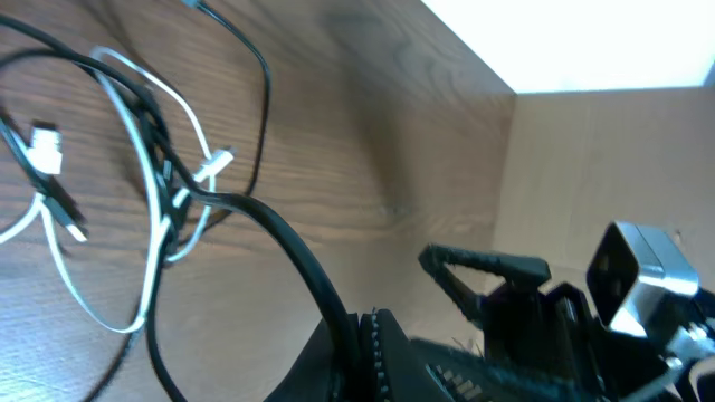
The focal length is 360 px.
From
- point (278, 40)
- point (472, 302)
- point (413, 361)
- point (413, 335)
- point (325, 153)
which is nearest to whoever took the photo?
point (413, 361)

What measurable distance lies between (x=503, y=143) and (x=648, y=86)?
0.30 metres

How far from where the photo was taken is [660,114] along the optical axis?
2.414 feet

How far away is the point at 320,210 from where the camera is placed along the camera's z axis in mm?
421

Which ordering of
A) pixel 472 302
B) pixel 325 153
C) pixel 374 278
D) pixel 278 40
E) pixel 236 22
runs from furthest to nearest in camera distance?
pixel 374 278 → pixel 325 153 → pixel 278 40 → pixel 236 22 → pixel 472 302

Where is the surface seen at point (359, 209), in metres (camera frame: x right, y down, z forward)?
(-0.001, 0.010, 0.479)

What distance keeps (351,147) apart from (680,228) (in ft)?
2.34

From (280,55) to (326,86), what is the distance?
0.223 ft

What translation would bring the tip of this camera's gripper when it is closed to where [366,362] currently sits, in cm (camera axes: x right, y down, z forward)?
(0.2, -0.2, -2.3)

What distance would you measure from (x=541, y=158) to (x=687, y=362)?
0.79 metres

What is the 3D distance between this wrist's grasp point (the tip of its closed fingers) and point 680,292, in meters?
0.15

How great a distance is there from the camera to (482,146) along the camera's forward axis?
0.79 metres

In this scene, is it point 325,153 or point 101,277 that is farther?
point 325,153

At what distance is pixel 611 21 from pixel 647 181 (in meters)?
0.38

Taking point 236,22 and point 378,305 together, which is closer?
point 236,22

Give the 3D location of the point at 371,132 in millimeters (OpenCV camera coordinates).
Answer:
(15, -90, 474)

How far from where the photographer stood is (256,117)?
33.5 centimetres

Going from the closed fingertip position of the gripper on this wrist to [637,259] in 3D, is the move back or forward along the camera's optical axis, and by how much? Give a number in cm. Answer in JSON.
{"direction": "forward", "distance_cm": 6.7}

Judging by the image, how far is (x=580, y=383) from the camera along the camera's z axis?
0.562ft

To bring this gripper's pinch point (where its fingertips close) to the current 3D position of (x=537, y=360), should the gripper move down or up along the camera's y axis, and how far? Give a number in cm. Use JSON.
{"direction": "down", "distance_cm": 5.5}

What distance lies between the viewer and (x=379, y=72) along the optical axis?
468 mm

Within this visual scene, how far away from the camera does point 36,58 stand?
211 millimetres

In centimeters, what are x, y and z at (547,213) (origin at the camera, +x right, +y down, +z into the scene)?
(45.2, 3.0, 87.0)

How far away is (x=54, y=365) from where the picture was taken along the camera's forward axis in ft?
0.79

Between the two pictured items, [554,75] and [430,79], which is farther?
[554,75]

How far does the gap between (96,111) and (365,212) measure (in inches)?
12.65

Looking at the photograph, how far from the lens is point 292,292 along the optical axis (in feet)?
1.33
